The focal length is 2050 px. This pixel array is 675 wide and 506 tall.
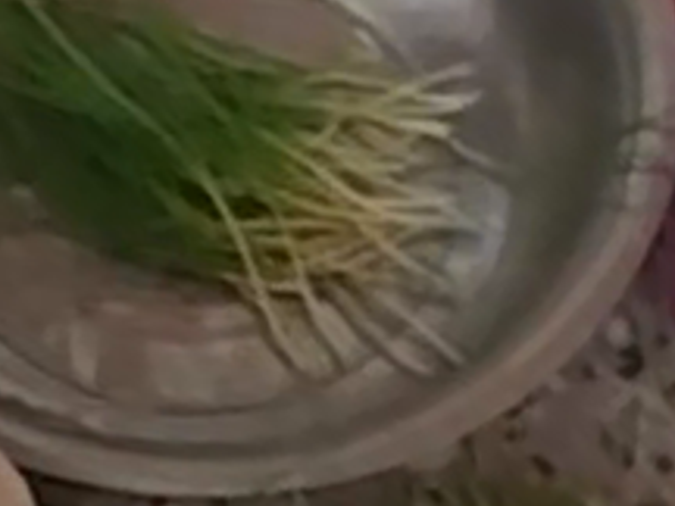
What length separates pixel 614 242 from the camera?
0.71 metres

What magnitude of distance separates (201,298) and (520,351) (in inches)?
6.44

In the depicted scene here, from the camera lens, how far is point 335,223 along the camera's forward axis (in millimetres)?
795

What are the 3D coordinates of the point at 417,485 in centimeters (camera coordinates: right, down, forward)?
(2.9, 8.5, 76.9)

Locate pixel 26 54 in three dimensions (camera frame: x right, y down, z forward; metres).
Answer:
(-0.124, -0.079, 0.811)

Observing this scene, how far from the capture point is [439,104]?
827 millimetres

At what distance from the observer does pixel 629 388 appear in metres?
0.79

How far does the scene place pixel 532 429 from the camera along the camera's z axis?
78.8cm

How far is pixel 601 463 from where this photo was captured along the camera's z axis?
2.561 feet

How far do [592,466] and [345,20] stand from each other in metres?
0.20

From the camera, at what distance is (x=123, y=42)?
32.80 inches

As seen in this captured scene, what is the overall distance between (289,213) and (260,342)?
0.05 m

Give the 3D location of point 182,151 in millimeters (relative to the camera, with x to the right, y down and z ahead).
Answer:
(-61, -40, 804)

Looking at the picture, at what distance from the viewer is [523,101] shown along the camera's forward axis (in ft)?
2.64

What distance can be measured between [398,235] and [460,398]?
5.21 inches

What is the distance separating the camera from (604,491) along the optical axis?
2.515 feet
